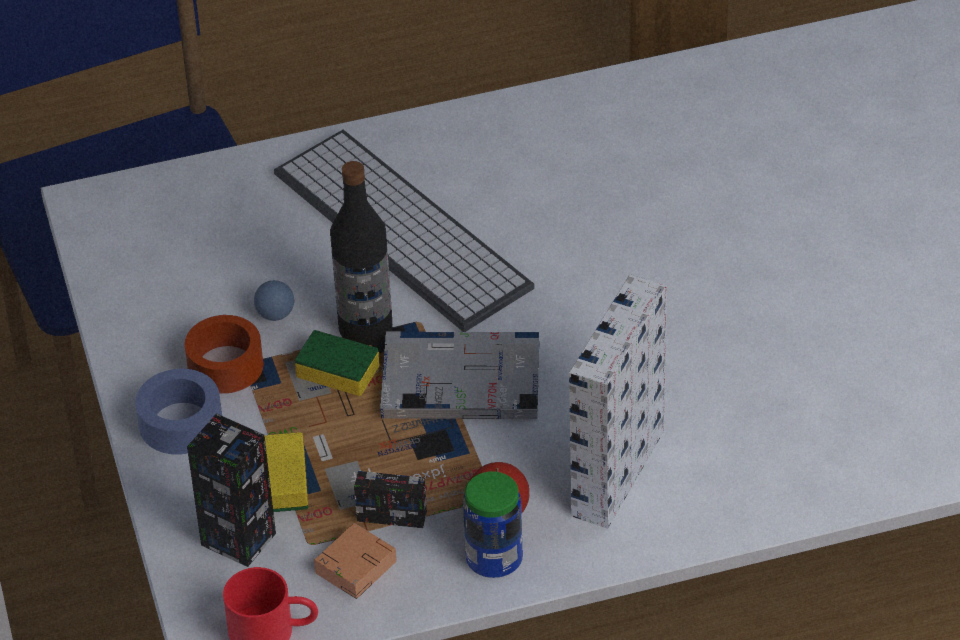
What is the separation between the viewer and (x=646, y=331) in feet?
13.478

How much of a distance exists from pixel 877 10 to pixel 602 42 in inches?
57.05

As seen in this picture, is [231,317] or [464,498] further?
[231,317]

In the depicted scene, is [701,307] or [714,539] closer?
[714,539]

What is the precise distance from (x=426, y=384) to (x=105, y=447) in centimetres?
137.3

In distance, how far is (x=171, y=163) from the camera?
473.3cm

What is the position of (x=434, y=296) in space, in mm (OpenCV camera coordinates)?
(-64, -33, 4504)

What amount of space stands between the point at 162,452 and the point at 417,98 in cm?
201.2

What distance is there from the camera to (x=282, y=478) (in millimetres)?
4243

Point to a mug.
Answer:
[262, 606]

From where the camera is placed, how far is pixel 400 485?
13.722ft

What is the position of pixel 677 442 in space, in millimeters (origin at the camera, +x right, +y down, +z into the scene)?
(266, 165, 4317)

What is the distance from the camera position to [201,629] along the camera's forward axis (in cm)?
411.7

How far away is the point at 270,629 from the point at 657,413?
1.996 ft

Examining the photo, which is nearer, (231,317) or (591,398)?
(591,398)

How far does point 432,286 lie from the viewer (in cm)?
451.4

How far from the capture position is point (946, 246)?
4562 mm

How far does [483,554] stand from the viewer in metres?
4.125

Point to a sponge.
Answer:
[337,362]
